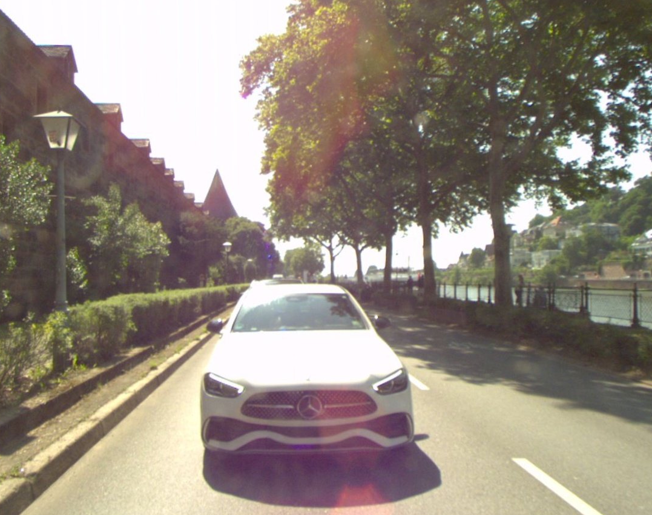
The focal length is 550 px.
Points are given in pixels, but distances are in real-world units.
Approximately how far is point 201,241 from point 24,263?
78.6ft

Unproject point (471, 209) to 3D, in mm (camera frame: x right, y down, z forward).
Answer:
(10831, -3550, 43742)

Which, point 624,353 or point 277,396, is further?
point 624,353

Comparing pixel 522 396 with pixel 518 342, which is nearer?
pixel 522 396

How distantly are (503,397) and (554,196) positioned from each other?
82.6 feet

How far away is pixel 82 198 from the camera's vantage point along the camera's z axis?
20.0 metres

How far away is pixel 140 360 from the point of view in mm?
8649

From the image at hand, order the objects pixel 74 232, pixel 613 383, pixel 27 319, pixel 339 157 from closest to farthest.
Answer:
pixel 613 383
pixel 27 319
pixel 74 232
pixel 339 157

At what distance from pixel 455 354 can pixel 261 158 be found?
35124 millimetres

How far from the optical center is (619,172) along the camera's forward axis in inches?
1066

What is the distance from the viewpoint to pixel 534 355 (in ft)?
40.6

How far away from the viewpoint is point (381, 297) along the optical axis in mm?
33089

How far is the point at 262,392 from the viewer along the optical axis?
166 inches

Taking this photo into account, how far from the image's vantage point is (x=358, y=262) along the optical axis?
56439mm

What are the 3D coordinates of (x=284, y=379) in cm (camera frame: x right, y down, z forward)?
(-37, 100, 446)

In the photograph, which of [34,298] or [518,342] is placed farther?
[34,298]

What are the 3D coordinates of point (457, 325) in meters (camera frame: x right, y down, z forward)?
(4.26, 2.29, 18.78)

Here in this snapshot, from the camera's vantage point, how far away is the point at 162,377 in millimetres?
8223

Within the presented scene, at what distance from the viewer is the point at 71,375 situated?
23.8 ft

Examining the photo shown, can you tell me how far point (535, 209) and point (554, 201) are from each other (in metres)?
3.23

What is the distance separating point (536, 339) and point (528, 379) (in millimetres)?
4151

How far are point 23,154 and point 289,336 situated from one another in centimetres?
1332

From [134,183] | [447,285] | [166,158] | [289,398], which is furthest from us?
[166,158]
